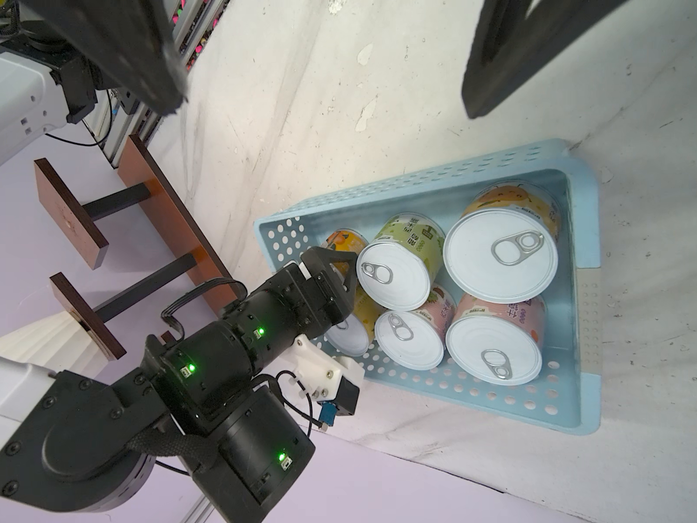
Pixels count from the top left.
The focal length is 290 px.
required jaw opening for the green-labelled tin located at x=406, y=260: 0.065 m
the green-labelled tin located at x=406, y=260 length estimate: 0.096 m
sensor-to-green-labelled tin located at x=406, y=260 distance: 0.269 m
